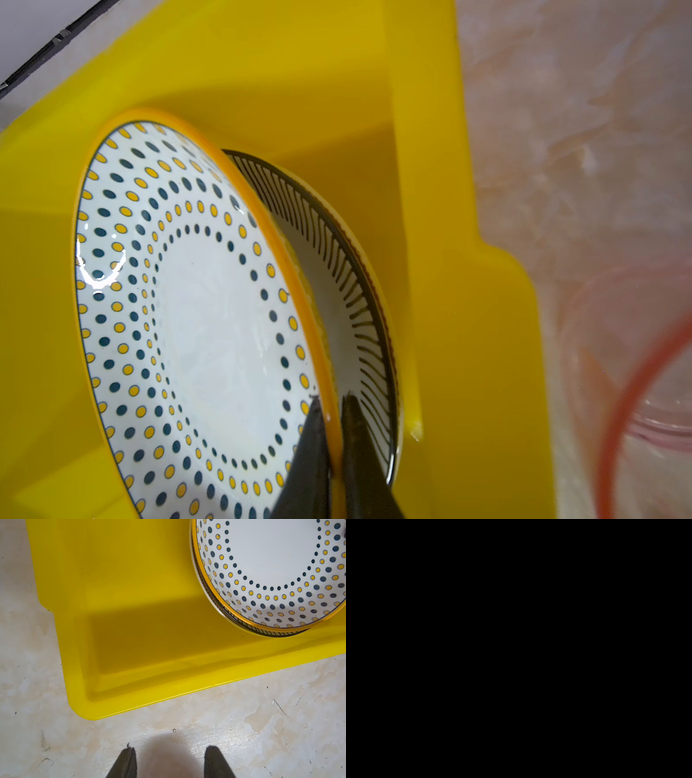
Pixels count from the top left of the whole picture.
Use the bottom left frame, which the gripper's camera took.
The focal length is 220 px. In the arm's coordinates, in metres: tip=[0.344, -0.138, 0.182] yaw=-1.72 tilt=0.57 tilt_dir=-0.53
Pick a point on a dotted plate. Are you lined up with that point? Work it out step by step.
Dotted plate: at (277, 534)
Where the gripper would land: (131, 691)
Offset right in the image: about 0.166 m
Offset up in the image: about 0.171 m
Image right, in the arm's axes = (cos(yaw), sin(yaw)) = (cos(-1.72), sin(-1.72)) = (-0.149, -0.989)
Image up, in the arm's axes = (-sin(yaw), cos(yaw)) = (0.989, -0.149)
Move = offset right * image right + offset up * image up = 0.166 * (-0.149, -0.989) + 0.171 * (0.989, -0.149) = (0.144, -0.190) m
Goal = tip + move = (0.344, -0.138) + (0.144, -0.190) = (0.488, -0.328) m
Distance to move = sqrt(0.144^2 + (-0.190)^2) = 0.238 m
Lined up (within 0.02 m)? 0.238 >= 0.02, so no
